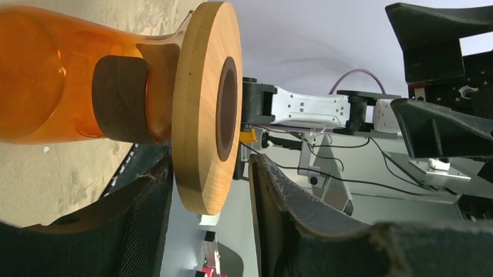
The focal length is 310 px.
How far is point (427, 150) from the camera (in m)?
0.270
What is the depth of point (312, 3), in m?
0.698
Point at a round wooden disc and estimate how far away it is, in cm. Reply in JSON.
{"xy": [207, 98], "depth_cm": 13.2}
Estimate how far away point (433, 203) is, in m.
3.243
